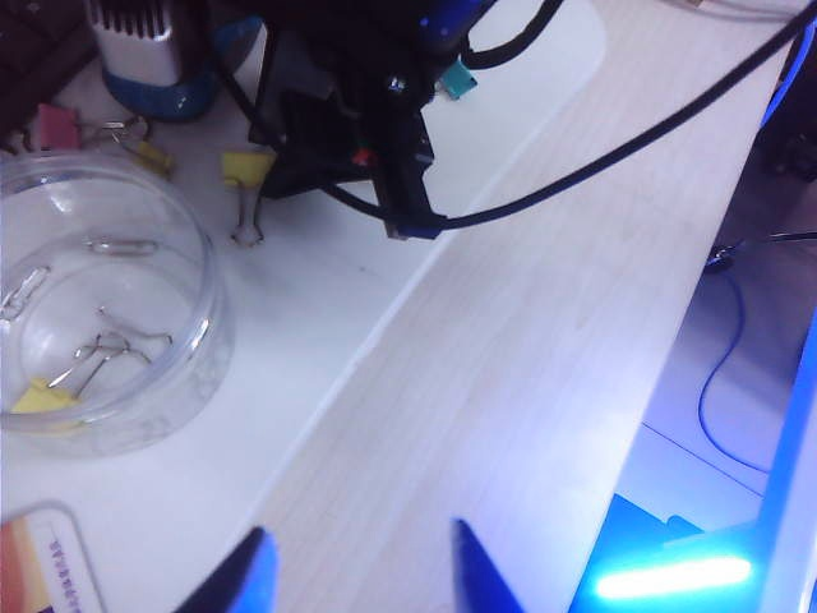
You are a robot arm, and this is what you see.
> Does the yellow clip at (45,400) lie closer than 310 mm to the tips of the claw?
Yes
